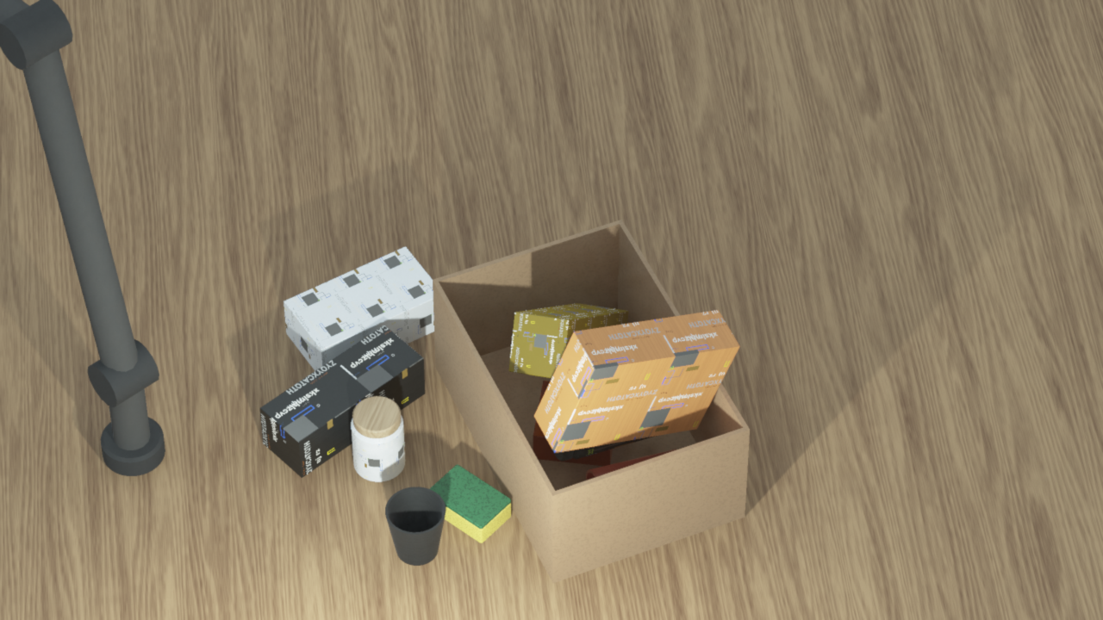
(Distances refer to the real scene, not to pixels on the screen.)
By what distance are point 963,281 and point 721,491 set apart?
1.745 feet

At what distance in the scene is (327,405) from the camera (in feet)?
15.46

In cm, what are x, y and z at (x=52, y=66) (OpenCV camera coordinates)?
(-57.2, -27.9, 431.1)

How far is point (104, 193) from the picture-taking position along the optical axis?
5054mm

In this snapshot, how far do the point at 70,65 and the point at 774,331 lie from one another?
3.534 feet

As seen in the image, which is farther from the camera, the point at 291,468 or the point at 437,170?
the point at 437,170

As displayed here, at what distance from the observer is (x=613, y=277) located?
485.3 cm

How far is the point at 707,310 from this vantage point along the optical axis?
4.91 meters

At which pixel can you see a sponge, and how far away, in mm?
(472,503), 4653 mm

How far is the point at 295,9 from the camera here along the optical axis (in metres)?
5.29

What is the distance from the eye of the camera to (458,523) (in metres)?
4.66

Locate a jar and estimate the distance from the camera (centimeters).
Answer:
(377,439), 465.7 centimeters

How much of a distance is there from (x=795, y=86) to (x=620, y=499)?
2.865 ft

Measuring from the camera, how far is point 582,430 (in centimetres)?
454.0

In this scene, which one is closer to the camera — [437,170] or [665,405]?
[665,405]

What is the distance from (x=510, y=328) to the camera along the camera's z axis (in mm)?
4841

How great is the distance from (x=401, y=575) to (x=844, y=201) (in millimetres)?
854

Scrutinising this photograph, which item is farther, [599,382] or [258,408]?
[258,408]

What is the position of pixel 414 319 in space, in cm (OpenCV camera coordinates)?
(-17.7, 1.2, 484.6)
